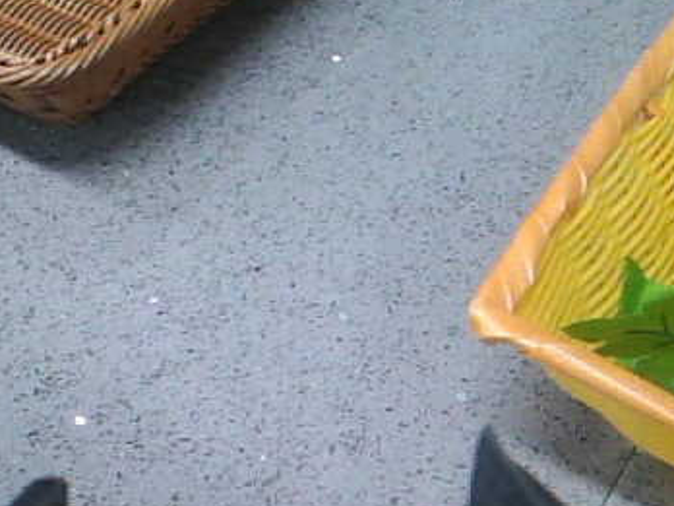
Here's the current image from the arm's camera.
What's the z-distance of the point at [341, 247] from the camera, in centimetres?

Approximately 41.9 cm.

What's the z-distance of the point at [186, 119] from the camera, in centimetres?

Approximately 47.3 cm.

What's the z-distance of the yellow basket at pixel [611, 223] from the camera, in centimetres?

Approximately 36.2 cm.

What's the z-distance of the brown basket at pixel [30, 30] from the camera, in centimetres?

Approximately 50.2 cm.

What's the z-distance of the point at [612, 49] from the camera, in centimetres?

Approximately 50.8 cm.

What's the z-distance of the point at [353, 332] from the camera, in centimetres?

Approximately 39.0 cm.

